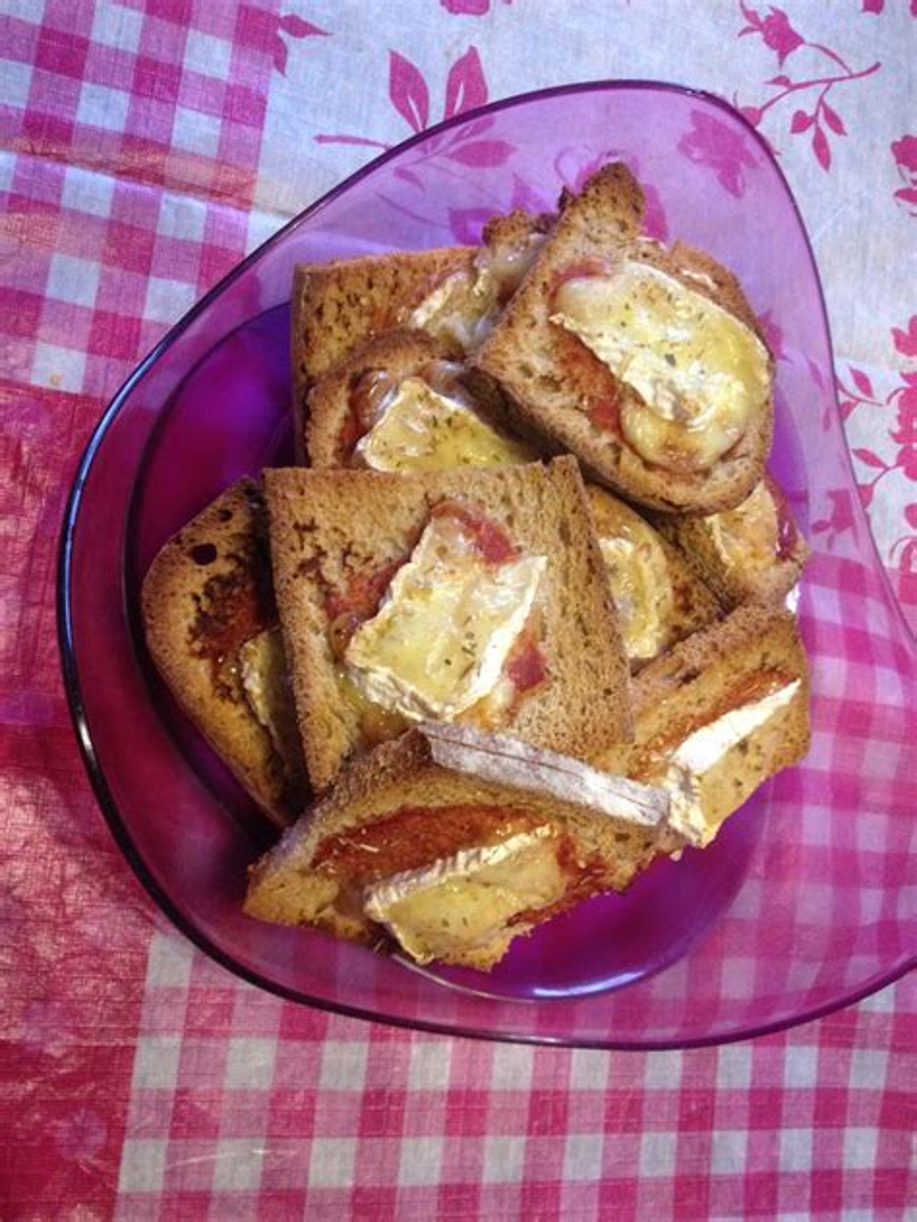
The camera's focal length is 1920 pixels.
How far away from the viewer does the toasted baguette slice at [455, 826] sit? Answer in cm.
51.3

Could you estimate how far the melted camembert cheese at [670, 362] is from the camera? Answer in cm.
53.2

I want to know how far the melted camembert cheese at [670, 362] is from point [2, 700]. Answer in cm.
21.6

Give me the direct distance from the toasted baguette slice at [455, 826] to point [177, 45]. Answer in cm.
26.6

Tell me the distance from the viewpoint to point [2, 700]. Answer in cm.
55.9

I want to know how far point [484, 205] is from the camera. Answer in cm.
58.8

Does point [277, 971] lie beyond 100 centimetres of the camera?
no

